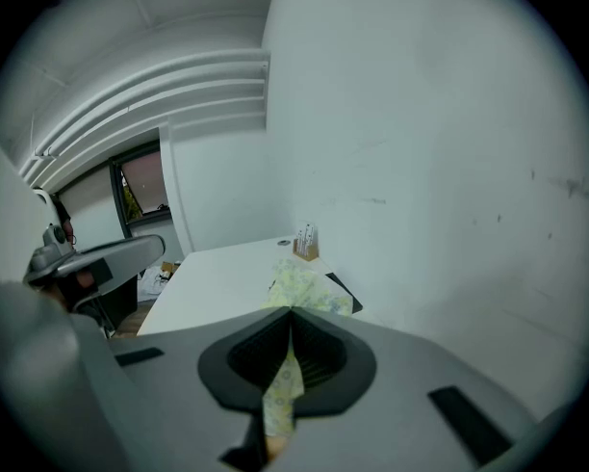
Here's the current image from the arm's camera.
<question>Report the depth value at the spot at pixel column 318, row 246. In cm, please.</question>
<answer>55.4 centimeters</answer>
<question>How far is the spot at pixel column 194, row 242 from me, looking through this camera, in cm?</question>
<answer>121.6 centimeters</answer>
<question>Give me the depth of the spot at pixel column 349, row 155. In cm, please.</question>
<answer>28.5 centimeters</answer>
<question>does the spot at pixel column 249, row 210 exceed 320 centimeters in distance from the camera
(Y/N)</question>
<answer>N</answer>
